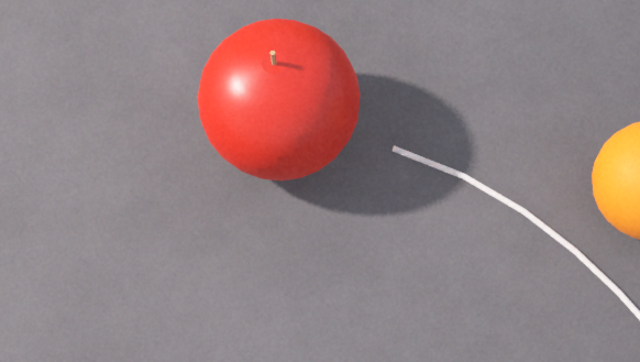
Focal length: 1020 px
How far is the spot at pixel 20,291 away from the spot at pixel 614,161, in m? 0.311
What depth would a depth sensor at the camera report for the spot at pixel 20,291, in m? 0.535
Is the spot at pixel 487,175 less than 0.79 meters away from where the picture was taken? (yes/no) Yes.
need distance the spot at pixel 574,283 to the spot at pixel 608,13
(in m) 0.167
Depth of the spot at pixel 322,45 from the viewer, in m? 0.506
